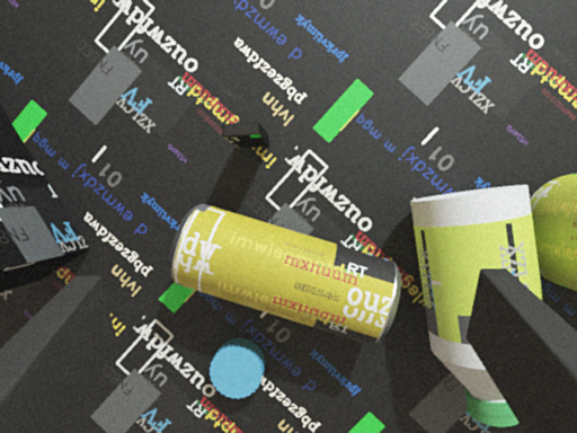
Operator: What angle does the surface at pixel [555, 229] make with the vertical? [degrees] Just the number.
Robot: 0
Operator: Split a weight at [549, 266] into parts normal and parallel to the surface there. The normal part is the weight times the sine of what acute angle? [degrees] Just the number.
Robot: 0
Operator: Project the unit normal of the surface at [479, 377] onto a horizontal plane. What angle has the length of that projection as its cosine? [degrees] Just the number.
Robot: 44
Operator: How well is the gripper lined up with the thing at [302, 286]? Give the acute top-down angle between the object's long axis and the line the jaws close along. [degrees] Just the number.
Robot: 18
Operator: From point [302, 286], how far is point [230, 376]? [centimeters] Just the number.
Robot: 9.3
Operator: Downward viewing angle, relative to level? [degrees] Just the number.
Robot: 85
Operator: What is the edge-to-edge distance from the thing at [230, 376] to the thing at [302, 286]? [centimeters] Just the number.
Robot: 3.3
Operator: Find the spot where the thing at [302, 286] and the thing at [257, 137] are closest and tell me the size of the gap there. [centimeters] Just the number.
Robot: 4.2
